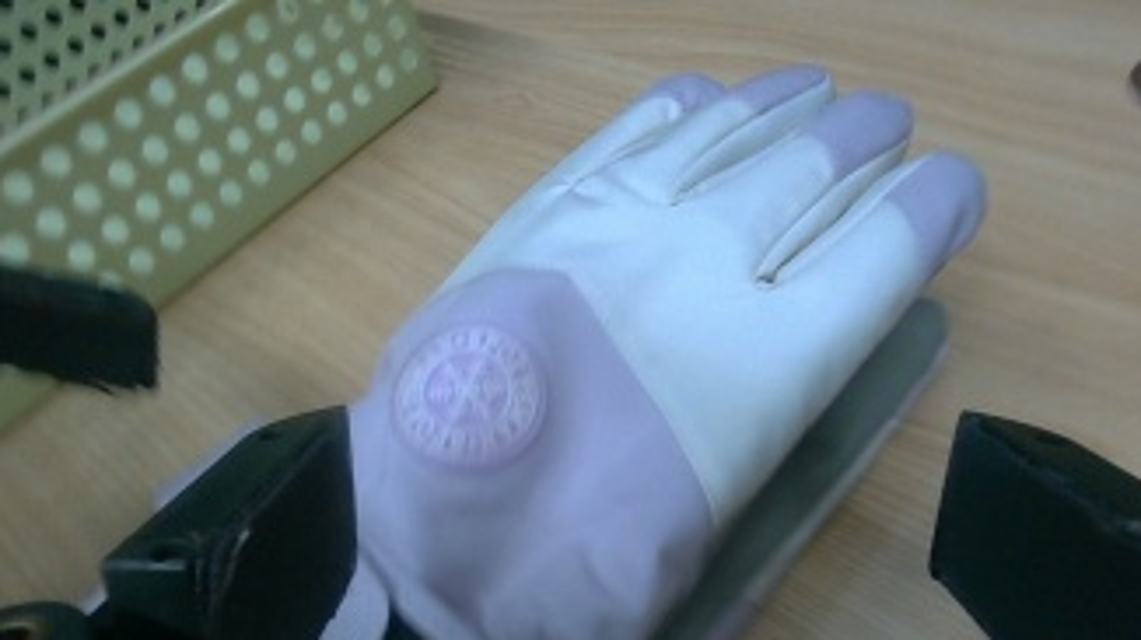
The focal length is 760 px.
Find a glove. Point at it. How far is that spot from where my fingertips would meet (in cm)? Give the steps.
Where the fingertips would meet: pixel (629, 463), depth: about 11.2 cm
Glove: pixel (656, 323), depth: about 15.0 cm
Forward = object depth - fingertip depth = 15.0 - 11.2 = 3.8 cm
Right of the fingertips: about 0.8 cm
Down from the fingertips: about -2.5 cm
Total distance = sqrt(forward^2 + right^2 + down^2) = sqrt(3.8^2 + 0.8^2 + (-2.5)^2) = 4.6 cm
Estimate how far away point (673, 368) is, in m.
0.14
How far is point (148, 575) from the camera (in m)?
0.06
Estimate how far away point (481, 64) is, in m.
0.38
